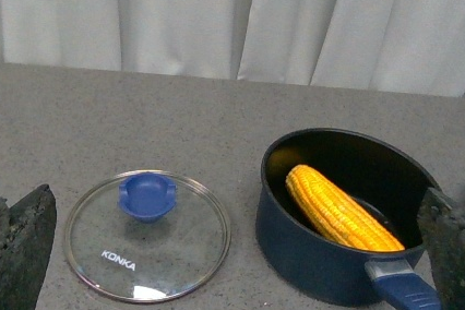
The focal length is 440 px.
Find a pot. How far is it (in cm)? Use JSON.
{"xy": [341, 275], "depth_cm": 36.4}
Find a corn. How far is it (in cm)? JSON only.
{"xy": [331, 210], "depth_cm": 40.5}
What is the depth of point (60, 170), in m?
0.52
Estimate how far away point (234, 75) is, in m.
0.74
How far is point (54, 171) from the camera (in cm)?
52.1
